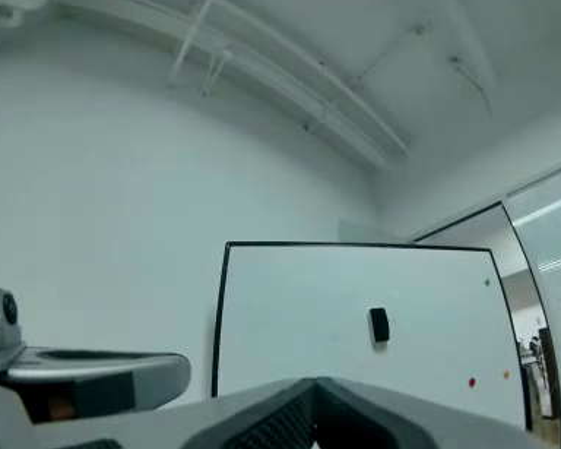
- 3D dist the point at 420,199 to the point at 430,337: 1.936 metres
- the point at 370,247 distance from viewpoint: 0.798 metres
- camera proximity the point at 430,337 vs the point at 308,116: the point at 430,337
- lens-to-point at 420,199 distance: 2.106 metres
